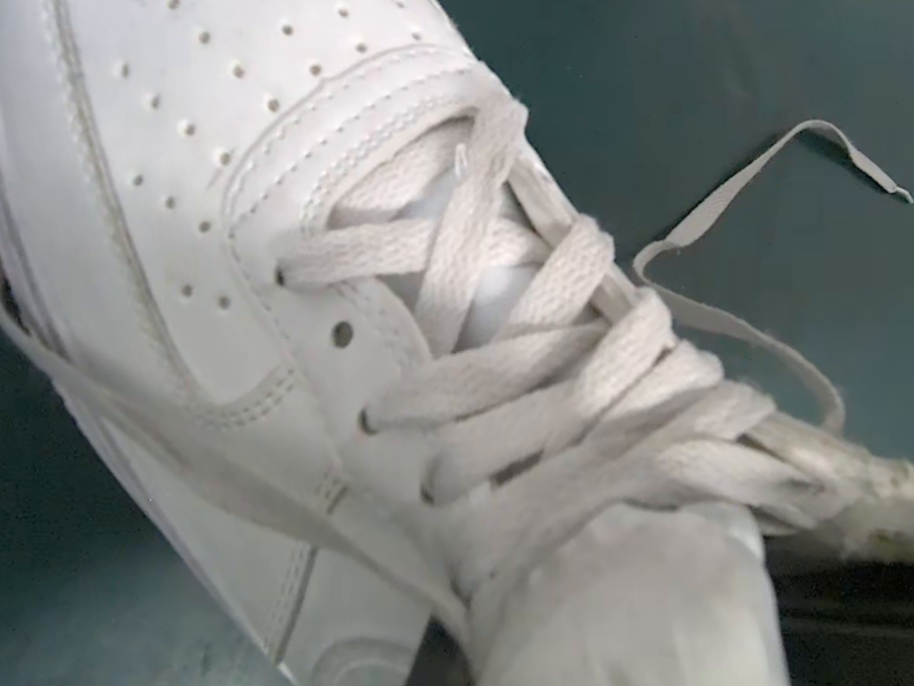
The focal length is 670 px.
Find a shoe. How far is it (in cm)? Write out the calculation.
Position in the image: (193, 99)
Endpoints: (186, 559), (550, 173)
Size in the image = sqrt((550 - 186)^2 + (559 - 173)^2) = 531 px
Actual size ≈ 8.3 cm
Distance from the camera = focal length * actual size / size in the image = 670 * 8.3 / 531 = 10.5 cm
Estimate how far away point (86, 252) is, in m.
0.104
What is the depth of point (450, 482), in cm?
8.7
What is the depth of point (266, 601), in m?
0.106
